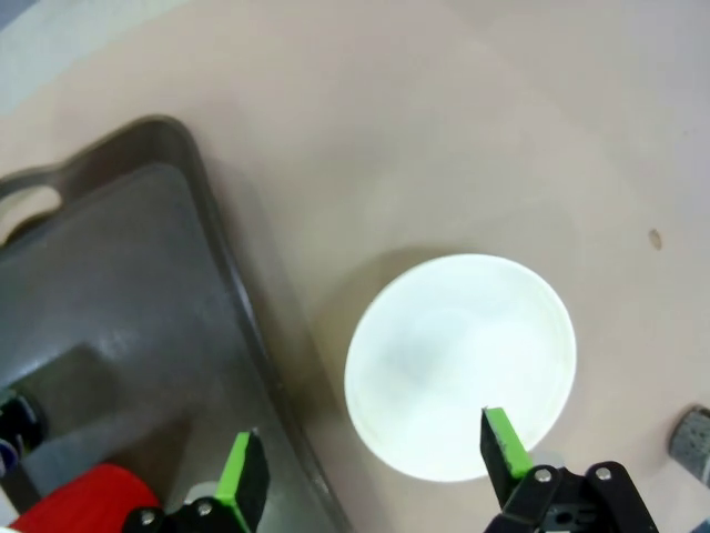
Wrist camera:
- Estimate depth: the white bowl seen at [460, 366]. A rough figure will do.
- 21 cm.
- Estimate depth: the spot at pixel [621, 222]. A rough figure will do.
- 22 cm.
- Estimate depth: the spot at pixel [225, 161]. A rough figure will do.
- 21 cm.
